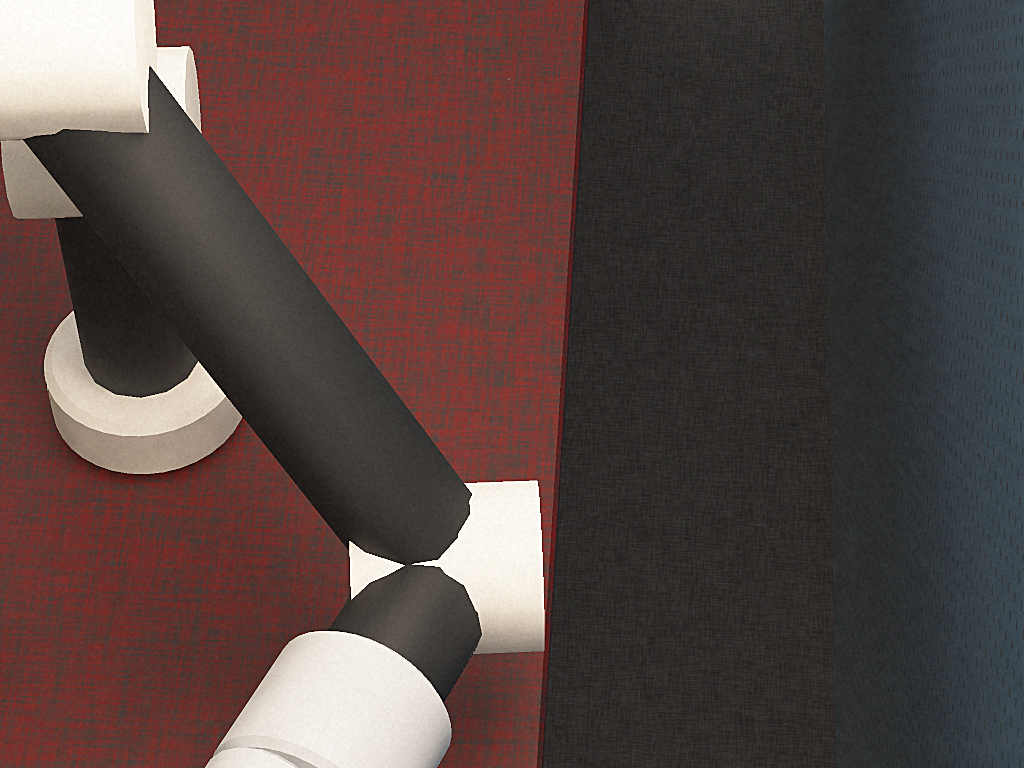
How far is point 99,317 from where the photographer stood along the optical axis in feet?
3.797

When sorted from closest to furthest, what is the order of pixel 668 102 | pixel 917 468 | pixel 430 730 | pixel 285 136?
pixel 430 730 → pixel 285 136 → pixel 917 468 → pixel 668 102

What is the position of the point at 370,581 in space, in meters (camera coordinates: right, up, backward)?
(-0.053, -0.074, -1.031)

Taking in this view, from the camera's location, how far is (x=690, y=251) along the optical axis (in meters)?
2.303

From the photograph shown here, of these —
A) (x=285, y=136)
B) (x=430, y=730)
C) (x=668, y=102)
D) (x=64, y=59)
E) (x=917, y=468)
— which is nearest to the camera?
(x=64, y=59)

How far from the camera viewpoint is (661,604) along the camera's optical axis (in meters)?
2.077

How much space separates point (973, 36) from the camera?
1332 millimetres

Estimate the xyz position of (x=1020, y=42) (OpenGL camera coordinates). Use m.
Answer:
(0.215, 0.144, -1.163)

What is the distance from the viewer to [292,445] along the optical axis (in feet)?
3.295

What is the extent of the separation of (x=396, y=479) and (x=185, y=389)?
0.210 meters

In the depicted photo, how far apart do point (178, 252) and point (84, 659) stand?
0.260 metres

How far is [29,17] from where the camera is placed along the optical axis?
0.909 meters

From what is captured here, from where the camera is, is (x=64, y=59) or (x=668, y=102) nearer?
(x=64, y=59)

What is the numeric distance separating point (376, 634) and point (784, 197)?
1.386 m

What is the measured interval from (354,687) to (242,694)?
6.91 inches

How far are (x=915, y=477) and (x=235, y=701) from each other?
20.28 inches

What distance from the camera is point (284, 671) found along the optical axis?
3.242 feet

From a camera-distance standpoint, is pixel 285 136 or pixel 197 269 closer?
pixel 197 269

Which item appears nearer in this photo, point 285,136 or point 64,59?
point 64,59

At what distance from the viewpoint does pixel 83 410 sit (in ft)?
3.909

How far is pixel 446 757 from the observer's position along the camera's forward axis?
112.0 centimetres

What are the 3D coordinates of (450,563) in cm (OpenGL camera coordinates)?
(-2.3, -6.7, -103.2)

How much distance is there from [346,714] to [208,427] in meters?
0.265
